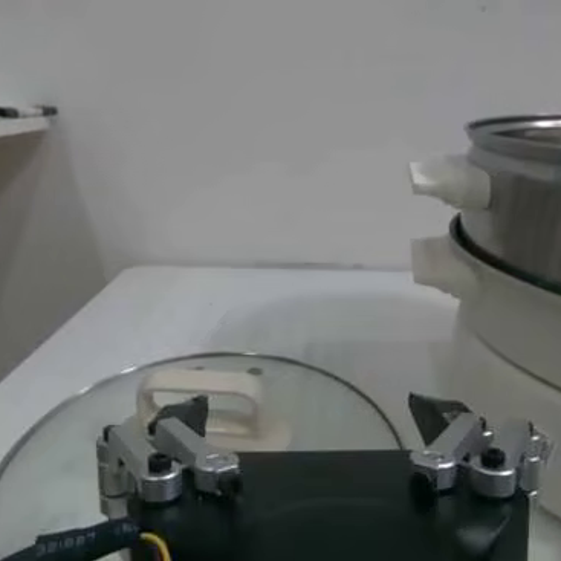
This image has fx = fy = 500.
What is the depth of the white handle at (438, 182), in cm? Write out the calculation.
Physical size: about 4.5 cm
Opposite edges: (411, 182), (489, 182)
Apparent size = 489 - 411 = 78 px
Depth = focal length * physical size / apparent size = 500 * 4.5 / 78 = 28.8 cm
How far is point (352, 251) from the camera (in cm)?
69.9
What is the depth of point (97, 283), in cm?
75.9
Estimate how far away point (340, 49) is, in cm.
60.8
